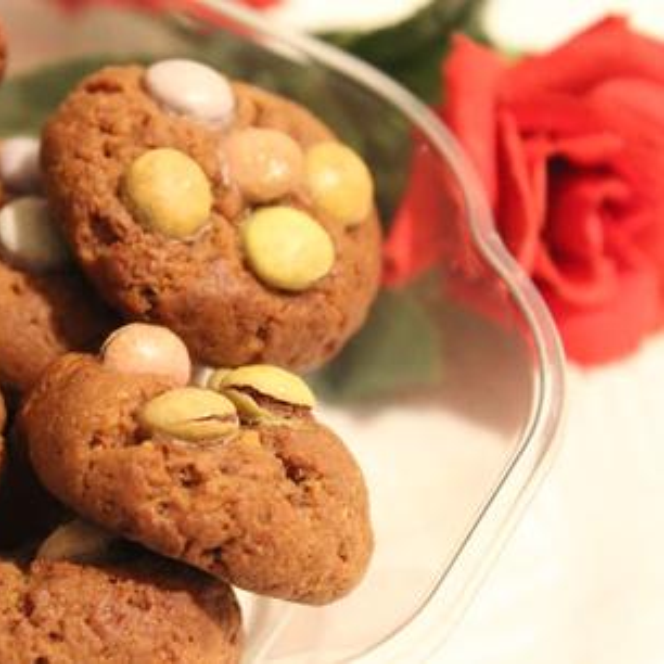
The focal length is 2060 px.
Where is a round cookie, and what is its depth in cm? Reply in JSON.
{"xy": [207, 471], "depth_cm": 29.5}
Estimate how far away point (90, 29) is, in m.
0.440
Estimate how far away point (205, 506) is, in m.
0.293
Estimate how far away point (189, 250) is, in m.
0.333
